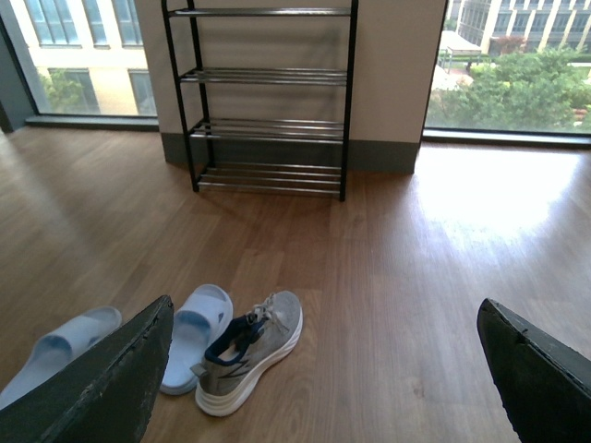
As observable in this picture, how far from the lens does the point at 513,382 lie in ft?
0.277

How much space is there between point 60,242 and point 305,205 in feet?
2.283

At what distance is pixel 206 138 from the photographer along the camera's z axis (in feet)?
4.428

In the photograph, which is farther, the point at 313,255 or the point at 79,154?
the point at 79,154

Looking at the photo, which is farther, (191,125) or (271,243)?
(191,125)

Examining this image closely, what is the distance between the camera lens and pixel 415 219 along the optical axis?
108.9 centimetres

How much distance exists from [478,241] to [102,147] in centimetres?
149.3

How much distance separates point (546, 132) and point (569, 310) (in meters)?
1.164

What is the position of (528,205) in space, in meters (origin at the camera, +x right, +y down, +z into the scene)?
(0.744, -0.066, 1.165)

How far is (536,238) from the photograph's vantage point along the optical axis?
1.008m

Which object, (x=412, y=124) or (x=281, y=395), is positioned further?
(x=412, y=124)

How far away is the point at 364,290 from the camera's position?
82.8 cm

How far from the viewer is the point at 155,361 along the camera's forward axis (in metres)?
0.087

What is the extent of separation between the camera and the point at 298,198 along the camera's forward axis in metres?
1.194

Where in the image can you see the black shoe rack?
(268, 101)

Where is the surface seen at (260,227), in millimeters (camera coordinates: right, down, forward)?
(-100, 4, 1052)

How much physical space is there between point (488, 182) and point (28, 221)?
149.8cm

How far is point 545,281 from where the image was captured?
0.849 metres
